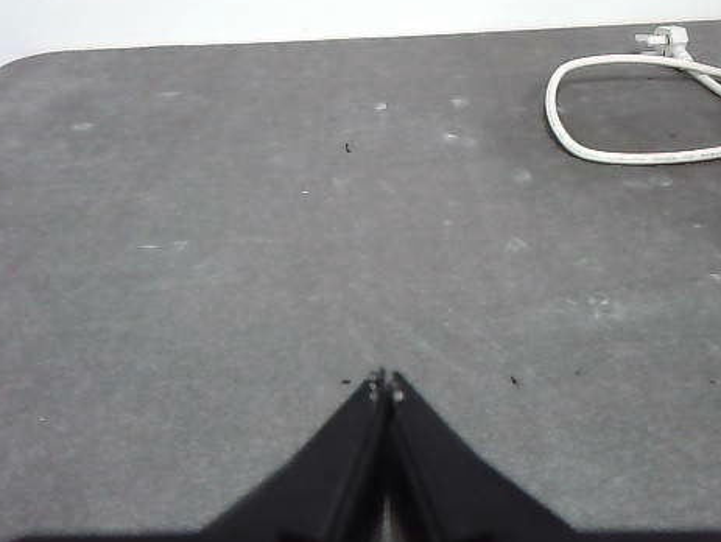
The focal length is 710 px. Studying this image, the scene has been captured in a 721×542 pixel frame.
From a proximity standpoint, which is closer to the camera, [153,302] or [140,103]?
[153,302]

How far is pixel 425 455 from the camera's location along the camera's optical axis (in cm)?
9.7

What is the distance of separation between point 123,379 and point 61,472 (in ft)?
0.169

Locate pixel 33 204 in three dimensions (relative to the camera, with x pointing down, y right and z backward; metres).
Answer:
(-0.043, -0.210, -0.463)

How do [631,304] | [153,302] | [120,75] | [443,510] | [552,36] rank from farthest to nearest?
[552,36], [120,75], [153,302], [631,304], [443,510]

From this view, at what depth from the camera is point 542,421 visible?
0.286 meters

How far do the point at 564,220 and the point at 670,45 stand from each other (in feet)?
1.021

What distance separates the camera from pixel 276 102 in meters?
0.599

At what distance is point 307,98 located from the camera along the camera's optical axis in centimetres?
60.3

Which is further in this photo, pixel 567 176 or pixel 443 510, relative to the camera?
pixel 567 176

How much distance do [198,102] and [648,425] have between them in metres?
0.462

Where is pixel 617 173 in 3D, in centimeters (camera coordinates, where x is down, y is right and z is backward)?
(-6.5, 17.0, -46.2)

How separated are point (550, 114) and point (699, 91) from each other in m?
0.149

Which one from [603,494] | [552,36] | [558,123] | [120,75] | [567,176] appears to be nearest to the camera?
[603,494]

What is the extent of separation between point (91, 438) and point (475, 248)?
0.216m

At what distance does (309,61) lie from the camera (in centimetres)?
69.0

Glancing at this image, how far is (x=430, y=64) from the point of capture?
2.185 ft

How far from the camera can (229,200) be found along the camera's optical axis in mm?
456

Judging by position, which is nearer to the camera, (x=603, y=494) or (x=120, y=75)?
(x=603, y=494)

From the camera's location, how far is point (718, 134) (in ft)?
1.650

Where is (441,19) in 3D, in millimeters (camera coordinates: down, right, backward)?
(-268, 86, -745)

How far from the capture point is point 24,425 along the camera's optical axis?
301 mm

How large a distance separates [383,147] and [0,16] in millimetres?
465
